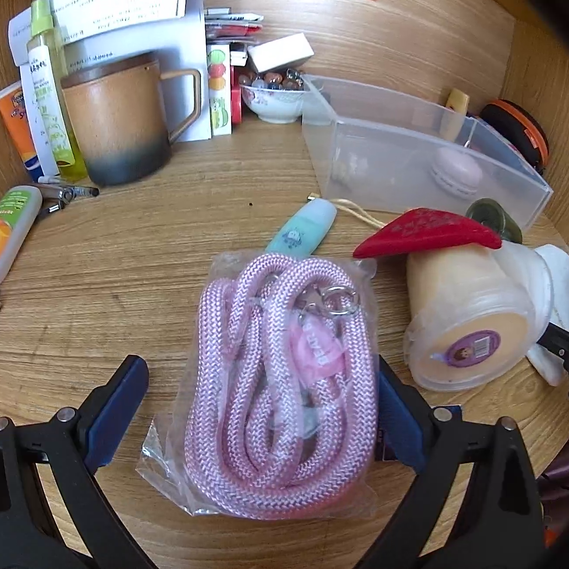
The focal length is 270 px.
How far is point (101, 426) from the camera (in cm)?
6.5
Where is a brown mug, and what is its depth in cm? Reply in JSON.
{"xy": [119, 123], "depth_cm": 16.6}
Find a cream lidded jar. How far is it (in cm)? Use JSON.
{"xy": [474, 320], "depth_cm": 7.4}
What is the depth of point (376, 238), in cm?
12.6
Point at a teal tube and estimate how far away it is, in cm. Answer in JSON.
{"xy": [301, 230], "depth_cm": 15.7}
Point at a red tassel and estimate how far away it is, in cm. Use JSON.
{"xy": [426, 234], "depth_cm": 10.6}
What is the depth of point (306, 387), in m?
0.095
